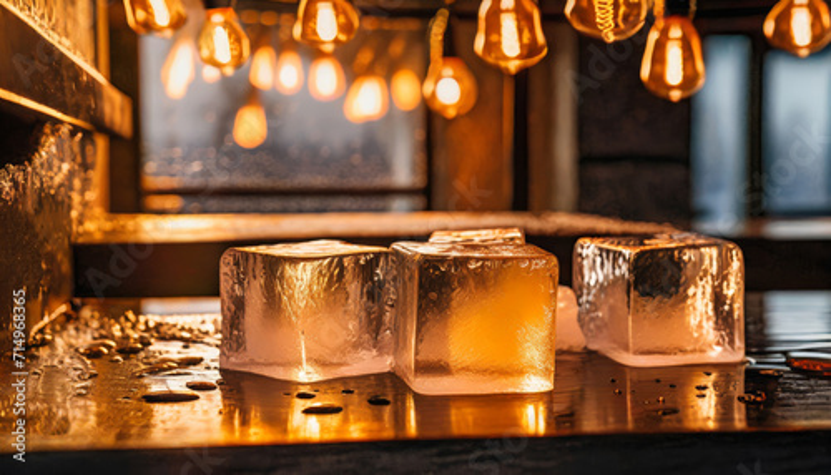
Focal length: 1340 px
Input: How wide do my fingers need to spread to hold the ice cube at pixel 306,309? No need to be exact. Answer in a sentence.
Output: The ice cube at pixel 306,309 is approximately 5 centimeters in width.
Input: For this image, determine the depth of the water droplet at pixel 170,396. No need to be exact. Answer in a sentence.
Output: Along the camera's viewing axis, the water droplet at pixel 170,396 is 38 centimeters out.
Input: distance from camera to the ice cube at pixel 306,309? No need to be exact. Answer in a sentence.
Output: Measured from the camera, the ice cube at pixel 306,309 is 39 centimeters away.
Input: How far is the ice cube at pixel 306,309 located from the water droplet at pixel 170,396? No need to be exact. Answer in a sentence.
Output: Measured point to point, the ice cube at pixel 306,309 and the water droplet at pixel 170,396 are 5 centimeters apart.
